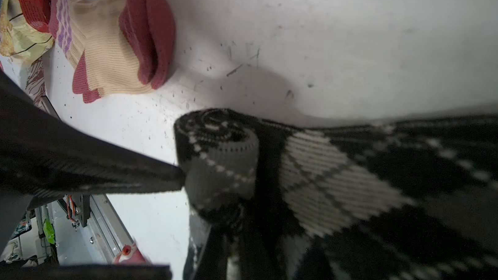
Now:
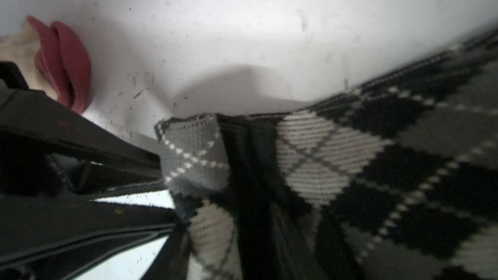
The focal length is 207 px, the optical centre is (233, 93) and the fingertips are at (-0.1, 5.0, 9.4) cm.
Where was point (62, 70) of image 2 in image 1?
[148, 33]
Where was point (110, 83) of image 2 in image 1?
[197, 53]
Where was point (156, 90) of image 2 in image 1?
[261, 69]
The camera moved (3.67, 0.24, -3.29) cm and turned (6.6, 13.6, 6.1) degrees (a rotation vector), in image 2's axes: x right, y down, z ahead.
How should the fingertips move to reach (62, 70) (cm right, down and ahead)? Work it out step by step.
In image 1: (148, 33)
Lens distortion: small
Corrected for the turn = (148, 33) rotated by (-6.6, -13.6, -6.1) degrees = (81, 65)
Parallax in x = 81 − 62 = 19 px
Pixels from centre = 81 − 233 = -152 px
Depth = (focal length × move right − pixels from centre × move ahead) / parallax = (207 × 3.67 − (-152) × (-3.29)) / 19 = (759.69 − 500.08) / 19 = 259.61 / 19 = 13.7 cm
Right of the camera = (x − centre x) × depth / focal length = (62 − 233) × 13.7 / 207 = -11.3 cm
Down from the camera = (y − centre y) × depth / focal length = (70 − 93) × 13.7 / 207 = -1.5 cm
From the fingertips = (right, down, depth) − fingertips = (-11.3, -1.5, 13.7) − (-0.1, 5.0, 9.4) = (-11.2, -6.5, 4.3) cm
Between the fingers? no
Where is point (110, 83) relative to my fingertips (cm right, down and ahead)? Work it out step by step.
In image 1: (197, 53)
Lens distortion: small
Corrected for the turn = (197, 53) rotated by (-6.6, -13.6, -6.1) degrees = (141, 82)
Parallax in x = 141 − 110 = 31 px
Pixels from centre = 141 − 233 = -92 px
Depth = (focal length × move right − pixels from centre × move ahead) / parallax = (207 × 3.67 − (-92) × (-3.29)) / 31 = (759.69 − 302.68) / 31 = 457.01 / 31 = 14.7 cm
Right of the camera = (x − centre x) × depth / focal length = (110 − 233) × 14.7 / 207 = -8.7 cm
Down from the camera = (y − centre y) × depth / focal length = (83 − 93) × 14.7 / 207 = -0.7 cm
From the fingertips = (right, down, depth) − fingertips = (-8.7, -0.7, 14.7) − (-0.1, 5.0, 9.4) = (-8.6, -5.7, 5.3) cm
Between the fingers? no
